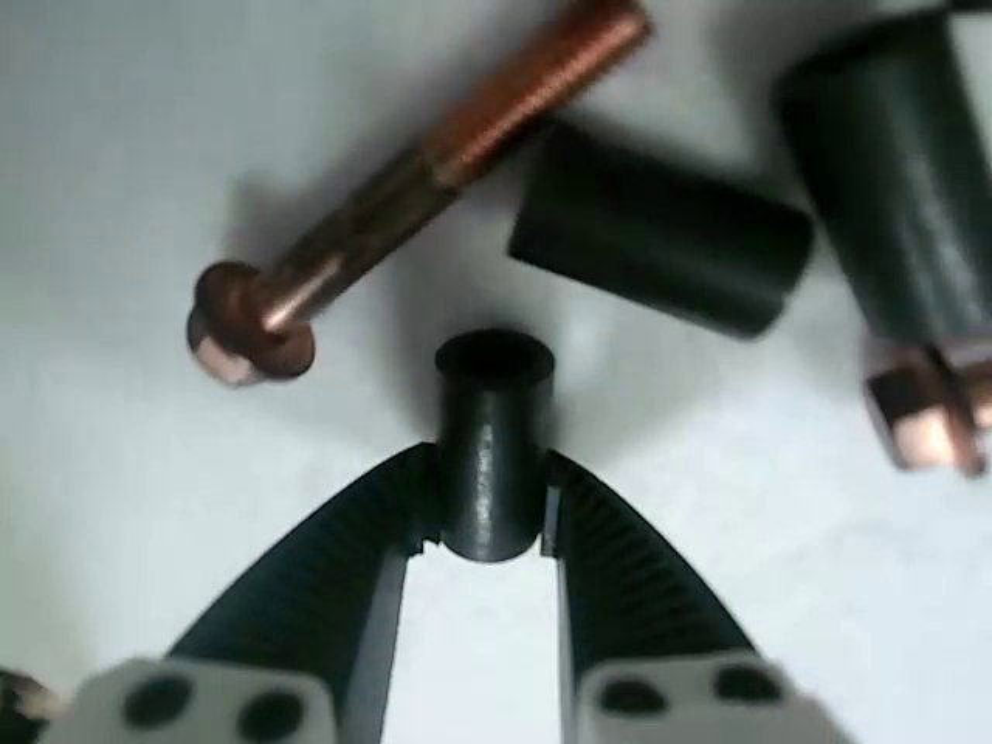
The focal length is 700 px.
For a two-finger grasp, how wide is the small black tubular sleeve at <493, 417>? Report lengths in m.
I'd say 0.017 m.

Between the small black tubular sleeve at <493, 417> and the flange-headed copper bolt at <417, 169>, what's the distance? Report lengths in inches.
1.4 in

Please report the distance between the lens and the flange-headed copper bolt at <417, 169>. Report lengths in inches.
3.5 in or so.

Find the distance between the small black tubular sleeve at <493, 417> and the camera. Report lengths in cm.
10.3 cm from the camera.

